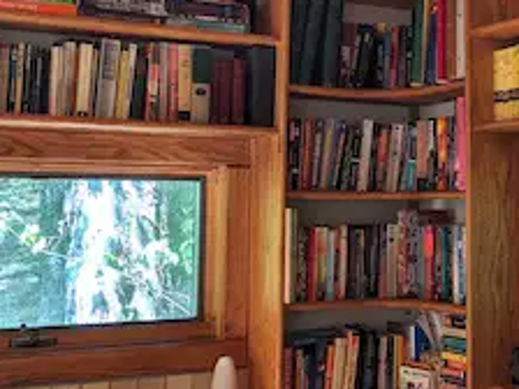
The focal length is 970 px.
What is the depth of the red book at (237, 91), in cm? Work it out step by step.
Edge pixels: (238, 58), (237, 125)
Physical size ~ 20.9 cm
Size in pixels = sqrt((238 - 237)**2 + (125 - 58)**2) = 67 px
Depth = focal length * physical size / size in pixels = 970 * 20.9 / 67 = 302.6 cm
